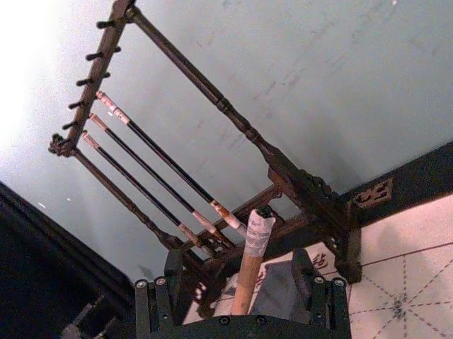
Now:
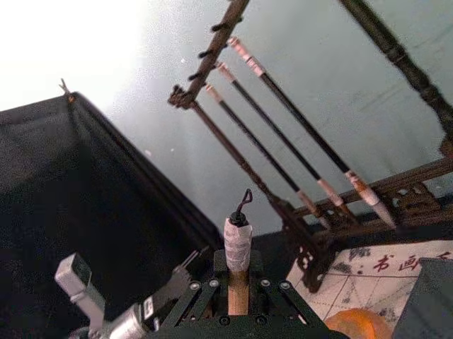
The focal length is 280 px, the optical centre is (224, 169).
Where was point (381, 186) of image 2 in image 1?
[240, 211]
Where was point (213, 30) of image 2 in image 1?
[78, 84]
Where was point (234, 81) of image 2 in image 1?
[107, 129]
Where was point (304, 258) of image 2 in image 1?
[197, 289]
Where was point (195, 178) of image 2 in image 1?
[96, 226]
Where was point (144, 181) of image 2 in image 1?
[37, 237]
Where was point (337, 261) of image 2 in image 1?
[228, 286]
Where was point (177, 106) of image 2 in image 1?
[58, 154]
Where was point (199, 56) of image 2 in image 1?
[70, 107]
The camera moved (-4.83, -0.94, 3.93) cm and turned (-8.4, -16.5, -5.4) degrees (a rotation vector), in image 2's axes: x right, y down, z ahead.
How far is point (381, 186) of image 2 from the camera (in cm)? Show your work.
In image 1: (240, 211)
Lens distortion: small
Corrected for the turn = (240, 211) rotated by (8.4, 16.5, 5.4) degrees = (322, 176)
Parallax in x = 322 − 381 = -59 px
Pixels from centre = 322 − 224 = 98 px
Depth = (focal length × move right − pixels from centre × move ahead) ÷ parallax = (280 × (-4.83) − 98 × 3.93) ÷ (-59) = (-1352.4 − 385.14) ÷ (-59) = -1737.54 ÷ (-59) = 29.4 cm
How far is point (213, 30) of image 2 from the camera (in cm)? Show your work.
In image 1: (78, 84)
Lens distortion: small
Corrected for the turn = (78, 84) rotated by (8.4, 16.5, 5.4) degrees = (174, 38)
Parallax in x = 174 − 213 = -39 px
Pixels from centre = 174 − 224 = -50 px
Depth = (focal length × move right − pixels from centre × move ahead) ÷ parallax = (280 × (-4.83) − (-50) × 3.93) ÷ (-39) = (-1352.4 − (-196.5)) ÷ (-39) = -1155.9 ÷ (-39) = 29.6 cm
